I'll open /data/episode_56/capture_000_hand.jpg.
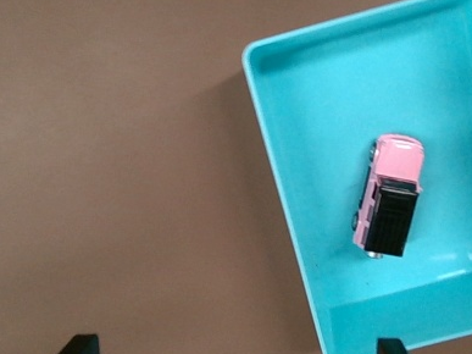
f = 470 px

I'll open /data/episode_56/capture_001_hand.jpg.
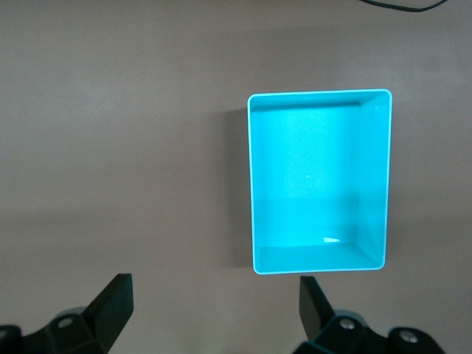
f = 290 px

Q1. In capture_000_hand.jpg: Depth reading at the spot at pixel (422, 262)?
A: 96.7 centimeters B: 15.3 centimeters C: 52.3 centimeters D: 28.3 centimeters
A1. C

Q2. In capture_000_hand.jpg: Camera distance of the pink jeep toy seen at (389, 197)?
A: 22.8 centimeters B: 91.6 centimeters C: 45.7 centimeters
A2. C

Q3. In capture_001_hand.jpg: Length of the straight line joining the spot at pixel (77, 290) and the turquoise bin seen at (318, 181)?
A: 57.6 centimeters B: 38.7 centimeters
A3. A

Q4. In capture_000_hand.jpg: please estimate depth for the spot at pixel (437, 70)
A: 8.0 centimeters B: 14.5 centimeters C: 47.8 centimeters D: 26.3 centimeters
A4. C

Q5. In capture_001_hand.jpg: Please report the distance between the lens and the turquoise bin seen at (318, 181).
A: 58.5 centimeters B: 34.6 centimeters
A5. A

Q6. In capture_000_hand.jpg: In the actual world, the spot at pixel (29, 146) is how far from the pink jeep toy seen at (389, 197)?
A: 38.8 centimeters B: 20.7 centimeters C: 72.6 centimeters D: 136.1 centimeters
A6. A

